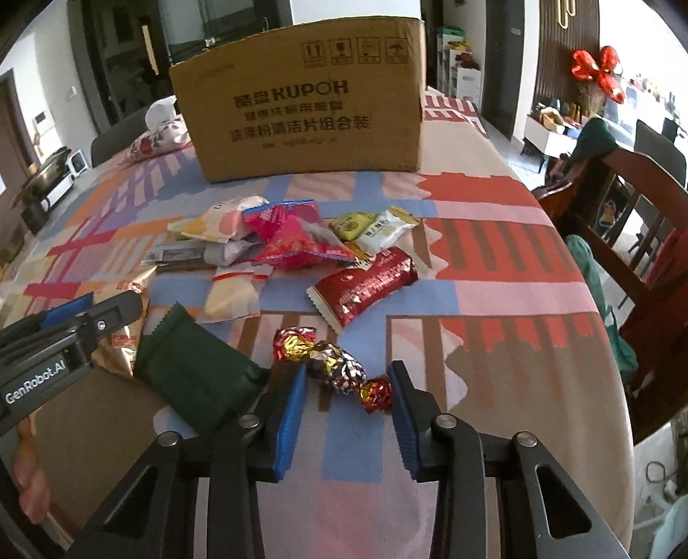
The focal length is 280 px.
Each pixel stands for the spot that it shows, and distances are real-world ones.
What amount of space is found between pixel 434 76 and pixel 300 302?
175.59 inches

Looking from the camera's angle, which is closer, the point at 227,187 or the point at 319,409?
the point at 319,409

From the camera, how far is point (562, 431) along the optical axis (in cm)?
8.9

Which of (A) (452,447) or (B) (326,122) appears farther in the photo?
(B) (326,122)

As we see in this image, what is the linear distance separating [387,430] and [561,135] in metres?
2.276

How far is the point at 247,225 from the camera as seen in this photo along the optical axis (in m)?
0.176

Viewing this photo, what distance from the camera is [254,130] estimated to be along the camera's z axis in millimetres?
223

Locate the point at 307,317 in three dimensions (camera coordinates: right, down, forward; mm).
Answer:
(-20, 21, 149)

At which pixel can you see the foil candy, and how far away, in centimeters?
(338, 367), 11.1 centimeters

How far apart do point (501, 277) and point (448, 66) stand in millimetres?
3931

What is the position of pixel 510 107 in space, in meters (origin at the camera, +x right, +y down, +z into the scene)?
(1.645, -1.752, 2.024)

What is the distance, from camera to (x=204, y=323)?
0.153 meters

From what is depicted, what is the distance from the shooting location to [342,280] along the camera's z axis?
0.142 metres

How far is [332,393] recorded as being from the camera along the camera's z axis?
12.1cm

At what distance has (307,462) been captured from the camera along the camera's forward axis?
10.0 centimetres

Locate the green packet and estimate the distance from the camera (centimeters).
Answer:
(194,376), 12.0 centimeters

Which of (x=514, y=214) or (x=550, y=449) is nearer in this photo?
(x=550, y=449)

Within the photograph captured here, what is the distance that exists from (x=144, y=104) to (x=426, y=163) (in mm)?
3281

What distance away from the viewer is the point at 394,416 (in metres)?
0.091
